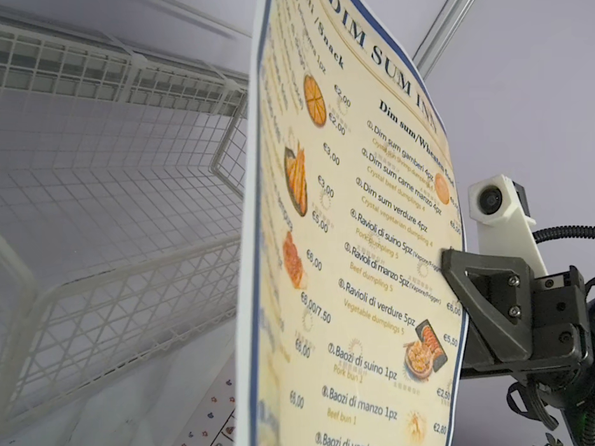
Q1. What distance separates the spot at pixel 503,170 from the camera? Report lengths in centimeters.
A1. 71.0 cm.

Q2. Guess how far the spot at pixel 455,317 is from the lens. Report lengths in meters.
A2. 0.238 m.

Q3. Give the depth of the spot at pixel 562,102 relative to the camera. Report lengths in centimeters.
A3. 64.9 cm.

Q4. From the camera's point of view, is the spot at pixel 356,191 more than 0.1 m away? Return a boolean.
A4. True

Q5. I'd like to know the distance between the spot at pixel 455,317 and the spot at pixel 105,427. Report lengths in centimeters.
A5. 46.2 cm.

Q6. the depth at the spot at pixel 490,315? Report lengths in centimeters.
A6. 24.1 cm.

